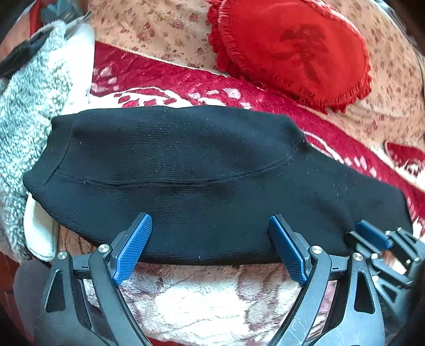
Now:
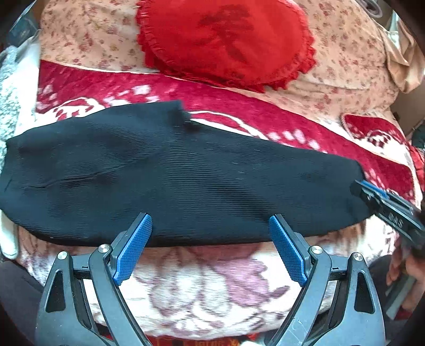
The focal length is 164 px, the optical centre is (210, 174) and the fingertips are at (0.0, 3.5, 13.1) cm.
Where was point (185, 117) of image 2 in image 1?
[301, 136]
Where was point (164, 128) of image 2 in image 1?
[282, 143]
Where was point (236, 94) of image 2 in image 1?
[312, 114]
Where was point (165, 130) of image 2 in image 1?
[283, 145]
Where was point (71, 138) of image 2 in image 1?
[163, 131]
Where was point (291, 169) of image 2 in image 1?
[364, 194]
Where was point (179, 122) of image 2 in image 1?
[295, 139]
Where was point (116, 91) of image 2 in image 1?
[200, 89]
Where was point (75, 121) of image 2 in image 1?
[167, 111]
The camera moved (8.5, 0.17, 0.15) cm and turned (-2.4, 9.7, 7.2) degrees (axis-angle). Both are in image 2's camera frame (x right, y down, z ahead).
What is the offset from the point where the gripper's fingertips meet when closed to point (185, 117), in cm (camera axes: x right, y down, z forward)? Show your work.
Match in image 1: (301, 136)
Lens distortion: too large to triangulate
Depth by eye: about 15.9 cm
Right of the camera: about -2.6 cm
Down from the camera: about -5.8 cm
Offset = (right, down, depth) - fingertips = (-2.6, -5.8, 15.9) - (0.0, 3.5, 13.1) = (-2.6, -9.3, 2.8) cm
If I closed now, would that point be between the fingertips? no
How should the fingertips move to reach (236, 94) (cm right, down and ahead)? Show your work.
Match in image 1: (312, 114)
Lens distortion: too large to triangulate
Depth by eye: about 26.4 cm
Right of the camera: about 4.5 cm
Down from the camera: about -14.2 cm
Offset = (right, down, depth) - fingertips = (4.5, -14.2, 26.4) - (0.0, 3.5, 13.1) = (4.5, -17.7, 13.3) cm
If I closed now, would that point be between the fingertips? no
